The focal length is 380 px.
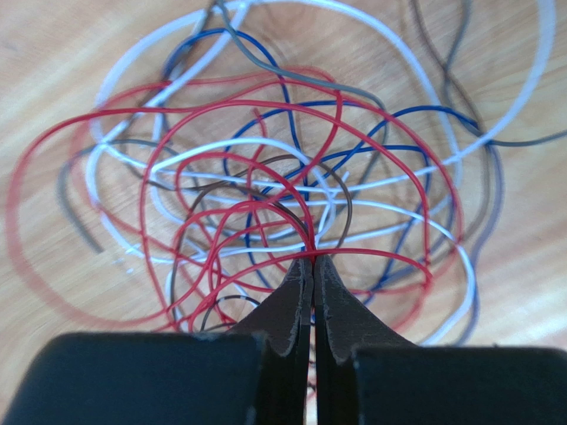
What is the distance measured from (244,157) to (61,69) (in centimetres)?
8.6

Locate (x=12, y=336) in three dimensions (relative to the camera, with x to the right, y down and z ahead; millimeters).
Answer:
(-155, 71, 232)

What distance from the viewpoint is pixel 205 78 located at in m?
0.164

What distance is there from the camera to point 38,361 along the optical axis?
0.035m

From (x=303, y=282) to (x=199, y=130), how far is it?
94mm

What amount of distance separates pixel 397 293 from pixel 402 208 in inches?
1.77

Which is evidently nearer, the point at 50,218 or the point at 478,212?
the point at 478,212

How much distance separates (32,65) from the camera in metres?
0.173

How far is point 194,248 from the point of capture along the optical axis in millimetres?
194

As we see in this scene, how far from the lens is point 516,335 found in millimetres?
187

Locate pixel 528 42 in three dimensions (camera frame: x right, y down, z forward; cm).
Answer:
(9.6, -6.7, 14.1)

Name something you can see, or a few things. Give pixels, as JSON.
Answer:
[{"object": "red cable", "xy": [349, 250]}, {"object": "cables", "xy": [288, 177]}]

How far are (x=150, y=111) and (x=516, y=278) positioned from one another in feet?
0.613

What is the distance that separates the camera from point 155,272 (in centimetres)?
20.2

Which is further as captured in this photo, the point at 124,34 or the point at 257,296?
the point at 257,296

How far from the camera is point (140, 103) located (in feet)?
0.565

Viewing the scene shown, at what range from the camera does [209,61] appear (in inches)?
6.36

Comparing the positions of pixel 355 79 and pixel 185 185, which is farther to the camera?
pixel 185 185
